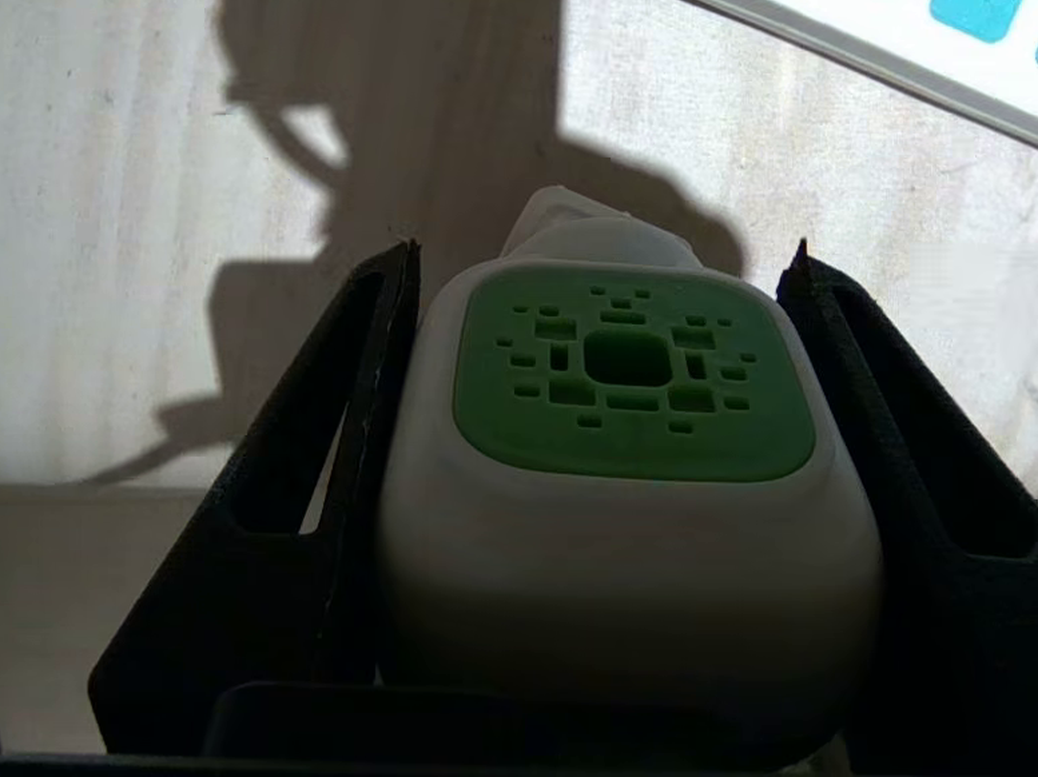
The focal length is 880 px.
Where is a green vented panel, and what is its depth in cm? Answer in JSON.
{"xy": [624, 443], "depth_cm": 8.0}
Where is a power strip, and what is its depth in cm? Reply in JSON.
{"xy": [1006, 2], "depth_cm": 16.8}
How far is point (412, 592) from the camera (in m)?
0.076
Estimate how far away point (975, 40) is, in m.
0.170
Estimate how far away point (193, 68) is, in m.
0.183
